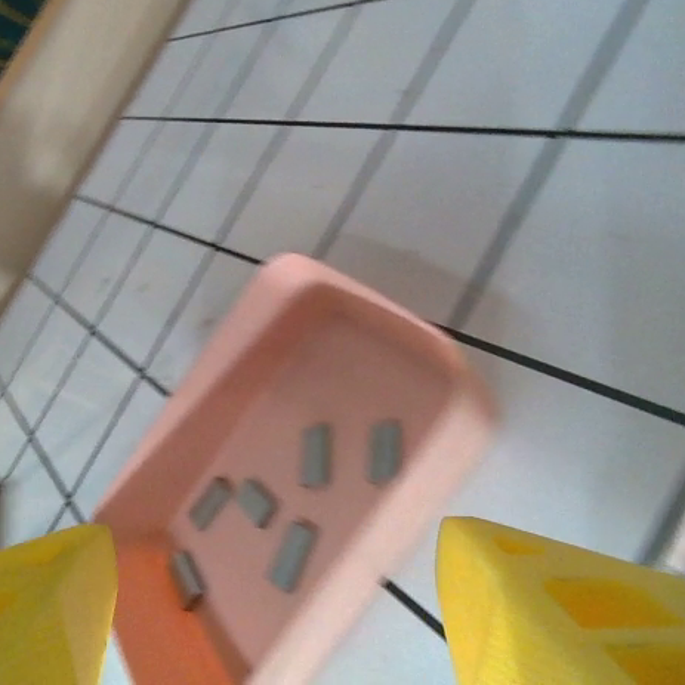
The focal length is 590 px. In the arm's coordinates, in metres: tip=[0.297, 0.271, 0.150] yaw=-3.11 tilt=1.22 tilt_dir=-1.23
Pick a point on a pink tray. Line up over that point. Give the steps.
Pink tray: at (311, 348)
Going straight down, the gripper lands at: (560, 650)
Offset right in the image ≈ -0.077 m
Offset up in the image ≈ 0.146 m
Image right, in the arm's axes = (cos(yaw), sin(yaw)) = (cos(-3.11), sin(-3.11)) = (-1.000, -0.032)
Image up, in the arm's axes = (-sin(yaw), cos(yaw)) = (0.032, -1.000)
Move = offset right × image right + offset up × image up = -0.077 × (-1.000, -0.032) + 0.146 × (0.032, -1.000) = (0.082, -0.144) m
Target = tip + move = (0.297, 0.271) + (0.082, -0.144) = (0.379, 0.127) m
Length of the move = √(0.082² + (-0.144)²) = 0.166 m
Lined up to begin with (within 0.02 m)? 0.166 ≥ 0.02, so no
